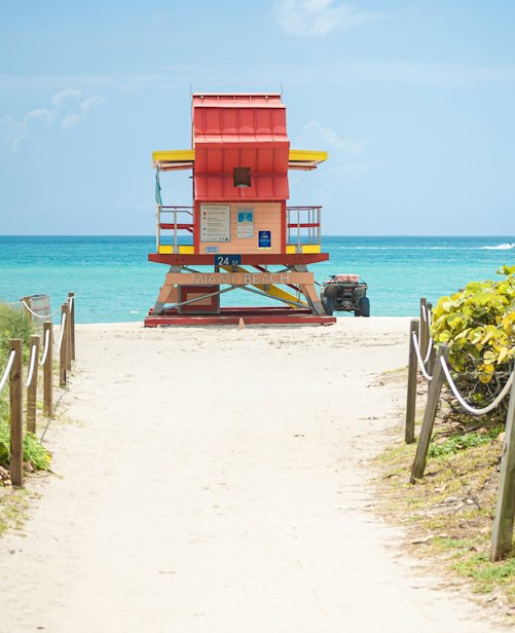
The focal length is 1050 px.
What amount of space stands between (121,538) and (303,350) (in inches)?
513

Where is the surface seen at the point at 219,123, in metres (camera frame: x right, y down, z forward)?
(-1.08, -5.42, 29.43)

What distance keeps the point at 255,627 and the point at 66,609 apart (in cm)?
122

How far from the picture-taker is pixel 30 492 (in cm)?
940

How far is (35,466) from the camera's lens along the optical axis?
405 inches

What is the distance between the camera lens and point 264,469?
35.2ft

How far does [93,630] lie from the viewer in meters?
6.09

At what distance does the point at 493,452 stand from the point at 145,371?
947 cm

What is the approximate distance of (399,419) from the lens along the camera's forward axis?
43.2 ft

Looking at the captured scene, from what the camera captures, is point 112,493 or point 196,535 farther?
point 112,493

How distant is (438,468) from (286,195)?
790 inches

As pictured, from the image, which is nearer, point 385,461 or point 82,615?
point 82,615

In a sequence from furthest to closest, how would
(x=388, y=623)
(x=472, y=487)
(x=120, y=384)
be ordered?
1. (x=120, y=384)
2. (x=472, y=487)
3. (x=388, y=623)

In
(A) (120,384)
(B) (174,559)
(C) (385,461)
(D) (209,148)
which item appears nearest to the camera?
(B) (174,559)

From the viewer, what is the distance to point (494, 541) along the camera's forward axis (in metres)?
7.10

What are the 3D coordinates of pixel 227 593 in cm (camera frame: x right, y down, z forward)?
(-19, 178, 677)

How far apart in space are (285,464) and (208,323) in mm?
16628

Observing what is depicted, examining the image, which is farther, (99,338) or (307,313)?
(307,313)

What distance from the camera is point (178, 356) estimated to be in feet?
66.6

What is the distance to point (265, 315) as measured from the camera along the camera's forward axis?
28663 millimetres

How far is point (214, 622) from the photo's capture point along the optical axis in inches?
245

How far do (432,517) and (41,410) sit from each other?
6.71m

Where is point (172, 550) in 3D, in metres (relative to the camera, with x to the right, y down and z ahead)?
(-0.64, 1.74, 7.82)
